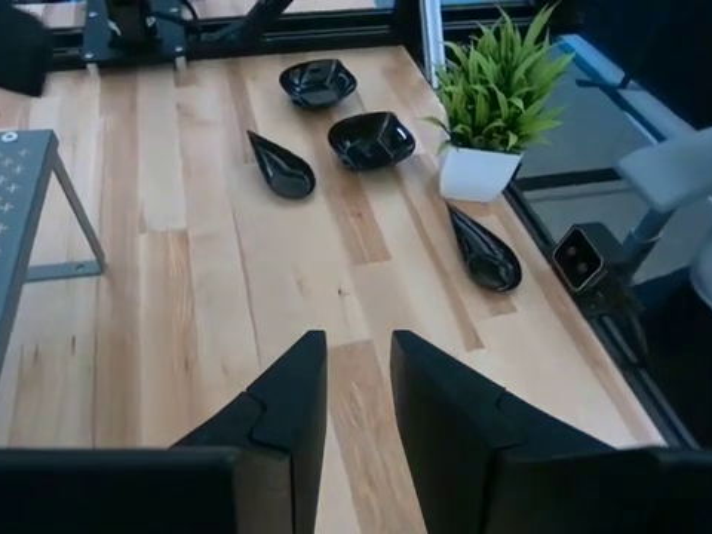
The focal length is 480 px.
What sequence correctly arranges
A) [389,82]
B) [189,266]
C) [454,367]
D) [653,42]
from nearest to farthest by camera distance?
[454,367]
[189,266]
[389,82]
[653,42]

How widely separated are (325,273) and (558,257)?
0.205 meters

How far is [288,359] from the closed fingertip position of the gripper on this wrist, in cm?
2.6

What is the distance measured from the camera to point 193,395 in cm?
33.4

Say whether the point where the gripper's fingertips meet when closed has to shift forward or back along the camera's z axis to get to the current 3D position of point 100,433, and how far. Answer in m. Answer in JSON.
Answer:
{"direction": "forward", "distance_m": 0.199}

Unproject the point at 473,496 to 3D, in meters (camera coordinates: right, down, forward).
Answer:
(0.016, 0.031, 0.066)

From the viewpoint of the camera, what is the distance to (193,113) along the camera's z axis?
534mm

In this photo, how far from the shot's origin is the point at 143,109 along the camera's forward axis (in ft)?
1.733

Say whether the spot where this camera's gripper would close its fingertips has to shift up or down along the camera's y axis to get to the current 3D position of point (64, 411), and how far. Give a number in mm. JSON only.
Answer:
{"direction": "down", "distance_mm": 80}

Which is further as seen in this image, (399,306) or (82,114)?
(82,114)

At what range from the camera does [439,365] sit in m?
0.087

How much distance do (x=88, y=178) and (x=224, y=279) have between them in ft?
0.622

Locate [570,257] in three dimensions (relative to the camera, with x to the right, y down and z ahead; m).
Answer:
(0.181, -0.008, 0.423)

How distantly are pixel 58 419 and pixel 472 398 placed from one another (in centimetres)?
33.5

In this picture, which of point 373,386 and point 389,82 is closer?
point 373,386

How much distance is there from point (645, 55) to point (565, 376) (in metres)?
2.273

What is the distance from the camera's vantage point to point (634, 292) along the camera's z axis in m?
0.388

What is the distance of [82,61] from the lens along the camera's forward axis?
0.557 meters

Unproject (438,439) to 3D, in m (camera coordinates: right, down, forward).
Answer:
(0.013, 0.028, 0.077)

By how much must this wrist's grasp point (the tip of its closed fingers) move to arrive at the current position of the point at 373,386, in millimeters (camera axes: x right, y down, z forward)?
(11, 68, 246)

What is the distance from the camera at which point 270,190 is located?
46.9 centimetres

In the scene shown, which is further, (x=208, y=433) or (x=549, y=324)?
(x=549, y=324)

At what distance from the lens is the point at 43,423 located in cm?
30.7

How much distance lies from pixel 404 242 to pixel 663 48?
2187 mm

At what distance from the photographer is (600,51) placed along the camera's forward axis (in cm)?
233.5

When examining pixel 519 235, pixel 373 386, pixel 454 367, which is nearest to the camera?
pixel 454 367

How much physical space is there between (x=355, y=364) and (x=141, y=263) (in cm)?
20.1
